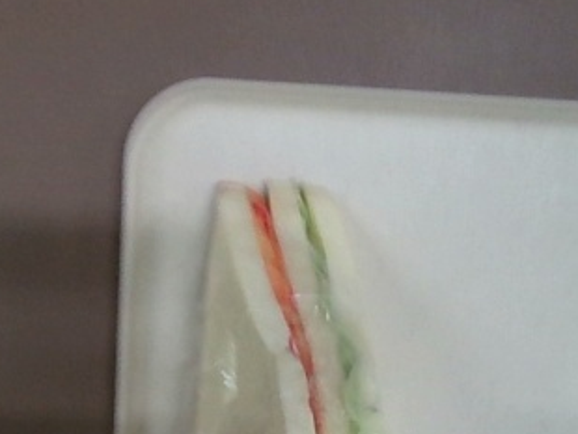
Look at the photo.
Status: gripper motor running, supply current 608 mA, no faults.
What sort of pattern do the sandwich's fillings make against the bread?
Red and green stripes
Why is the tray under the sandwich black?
The tray isn't black; it is white or cream.
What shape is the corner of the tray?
Rounded
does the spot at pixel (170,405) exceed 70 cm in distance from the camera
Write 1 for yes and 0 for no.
0
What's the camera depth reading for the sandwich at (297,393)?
30.5 cm
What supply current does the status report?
608 mA
